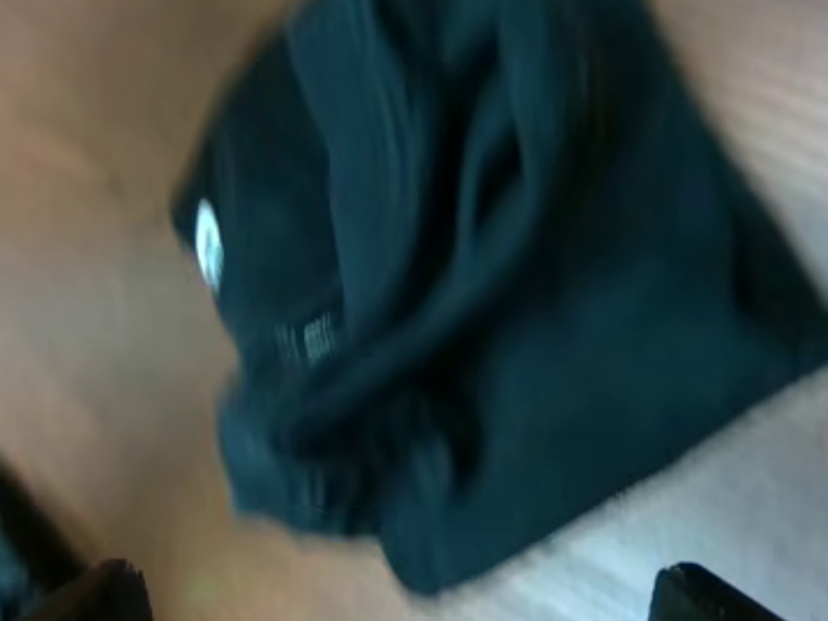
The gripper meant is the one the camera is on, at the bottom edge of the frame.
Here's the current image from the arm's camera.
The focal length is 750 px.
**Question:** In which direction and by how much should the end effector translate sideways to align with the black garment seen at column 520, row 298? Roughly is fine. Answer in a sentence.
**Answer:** The side-to-side move that centers the gripper on the black garment seen at column 520, row 298 is 0.03 meters to the right.

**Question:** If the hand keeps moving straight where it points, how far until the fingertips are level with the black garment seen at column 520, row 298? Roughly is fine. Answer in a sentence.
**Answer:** For the fingertips to be even with the black garment seen at column 520, row 298, the arm must advance 0.12 meters.

